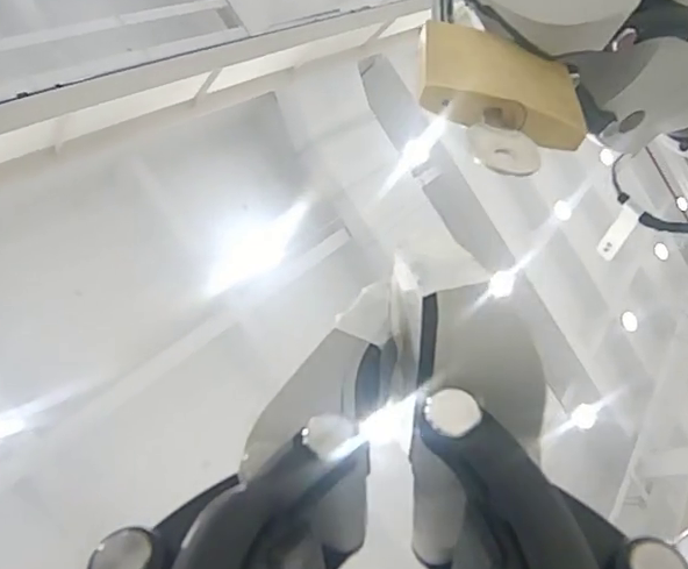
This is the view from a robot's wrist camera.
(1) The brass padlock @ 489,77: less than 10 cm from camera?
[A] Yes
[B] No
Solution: B
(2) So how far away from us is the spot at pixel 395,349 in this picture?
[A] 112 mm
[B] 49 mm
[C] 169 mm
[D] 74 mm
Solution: A
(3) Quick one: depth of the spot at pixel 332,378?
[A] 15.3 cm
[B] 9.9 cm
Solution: B
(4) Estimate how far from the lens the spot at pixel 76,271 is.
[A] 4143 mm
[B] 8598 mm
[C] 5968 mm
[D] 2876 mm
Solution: D
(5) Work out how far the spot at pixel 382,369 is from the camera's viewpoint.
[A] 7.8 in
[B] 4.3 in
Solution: B
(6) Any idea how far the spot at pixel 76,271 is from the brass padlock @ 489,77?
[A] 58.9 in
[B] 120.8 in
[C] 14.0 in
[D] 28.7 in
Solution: B
